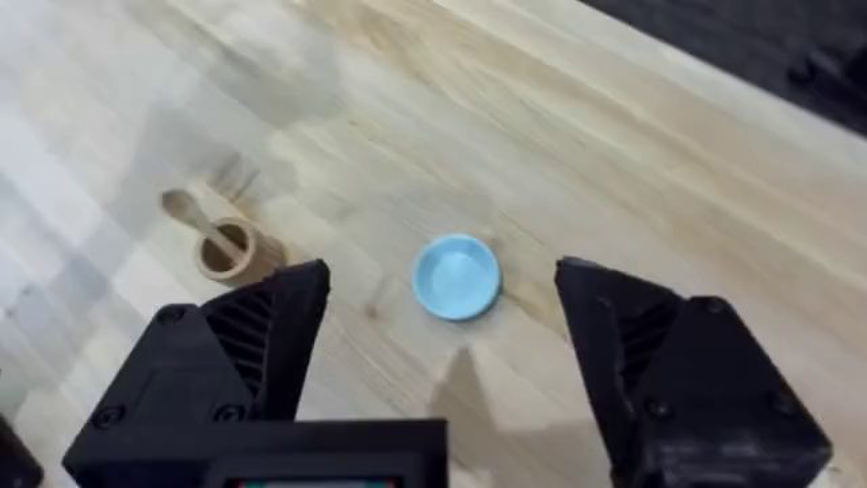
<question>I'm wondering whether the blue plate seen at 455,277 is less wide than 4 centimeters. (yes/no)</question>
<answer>no</answer>
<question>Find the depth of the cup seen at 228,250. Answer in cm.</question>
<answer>around 45.4 centimeters</answer>
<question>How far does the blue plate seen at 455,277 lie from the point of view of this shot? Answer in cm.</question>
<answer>around 45.3 centimeters</answer>
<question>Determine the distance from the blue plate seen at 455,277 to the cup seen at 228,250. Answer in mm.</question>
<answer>around 210 millimeters</answer>
